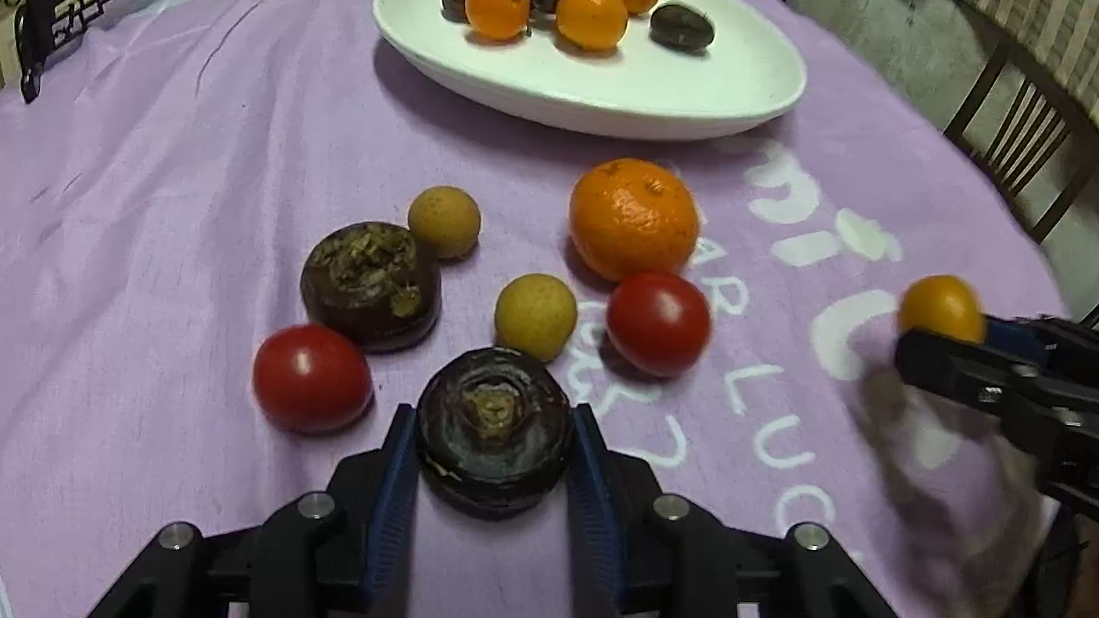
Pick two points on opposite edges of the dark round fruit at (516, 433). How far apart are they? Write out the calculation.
Physical size ≈ 3.5 cm
Edge pixels: (417, 433), (570, 433)
Size in the image = 570 - 417 = 153 px
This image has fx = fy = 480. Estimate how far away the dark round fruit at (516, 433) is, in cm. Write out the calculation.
Distance from the camera = focal length · physical size / size in the image = 480 · 3.5 / 153 = 11.0 cm
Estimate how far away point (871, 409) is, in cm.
13.4
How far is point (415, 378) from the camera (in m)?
0.140
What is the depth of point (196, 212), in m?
0.172
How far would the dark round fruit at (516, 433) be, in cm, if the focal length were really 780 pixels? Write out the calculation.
Distance from the camera = focal length · physical size / size in the image = 780 · 3.5 / 153 = 17.8 cm
